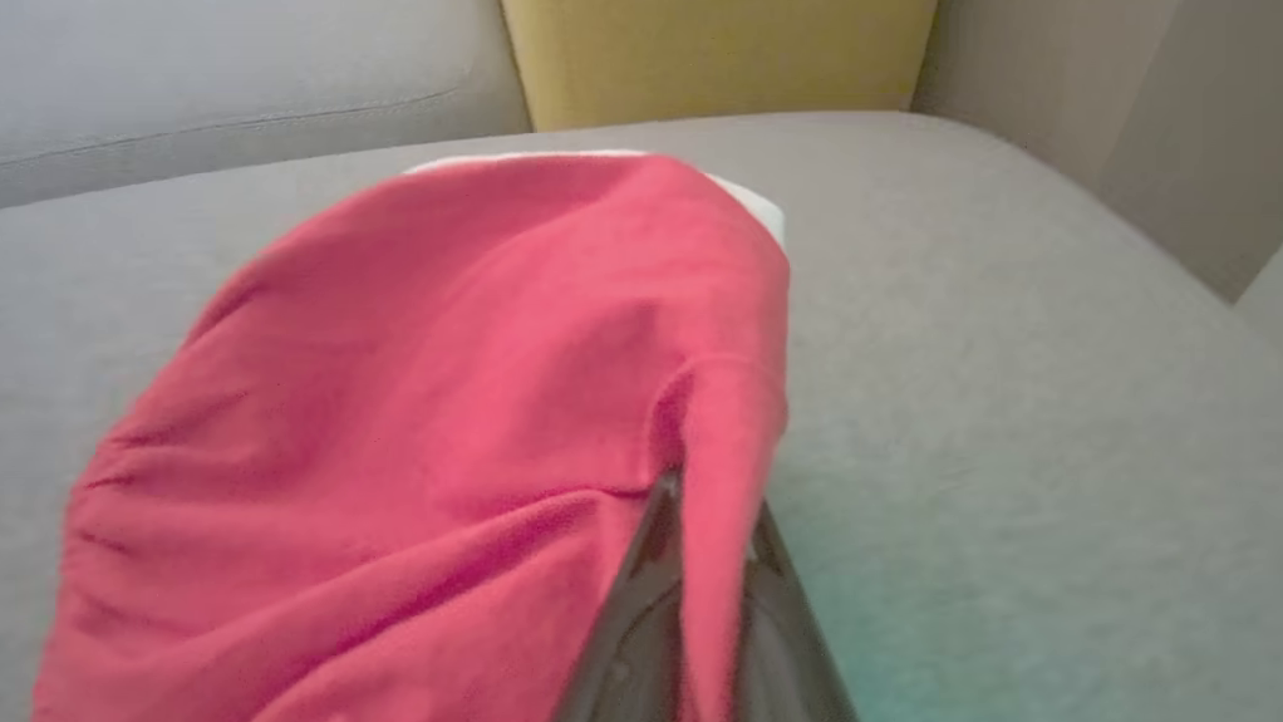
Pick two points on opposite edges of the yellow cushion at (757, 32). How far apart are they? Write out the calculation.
Physical size ≈ 31.2 cm
Edge pixels: (509, 32), (930, 32)
Size in pixels = 930 − 509 = 421 px
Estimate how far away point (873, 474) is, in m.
0.18
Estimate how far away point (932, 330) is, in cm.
23.0
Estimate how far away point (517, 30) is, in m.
0.43
